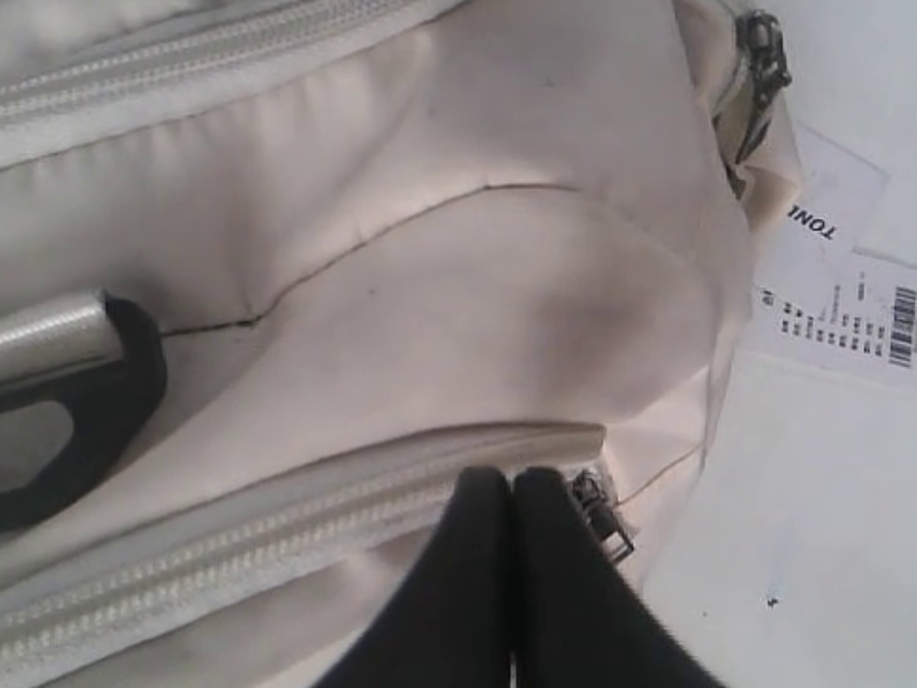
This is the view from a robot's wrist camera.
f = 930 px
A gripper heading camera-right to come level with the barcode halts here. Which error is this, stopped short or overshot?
stopped short
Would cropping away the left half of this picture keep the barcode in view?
yes
